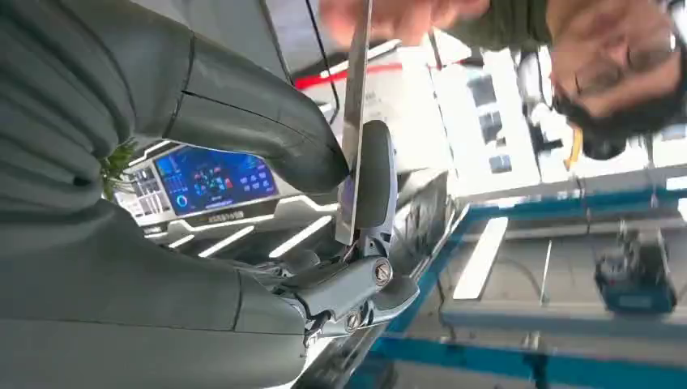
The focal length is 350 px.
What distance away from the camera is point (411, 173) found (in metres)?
4.846

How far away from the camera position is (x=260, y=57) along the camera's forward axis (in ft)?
4.250

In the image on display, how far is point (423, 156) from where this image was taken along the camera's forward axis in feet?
15.710

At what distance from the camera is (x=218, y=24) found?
45.97 inches

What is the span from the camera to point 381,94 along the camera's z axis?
4669 millimetres

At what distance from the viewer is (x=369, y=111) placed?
186.95 inches

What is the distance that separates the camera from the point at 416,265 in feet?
10.486

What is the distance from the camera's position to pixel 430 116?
4659 mm
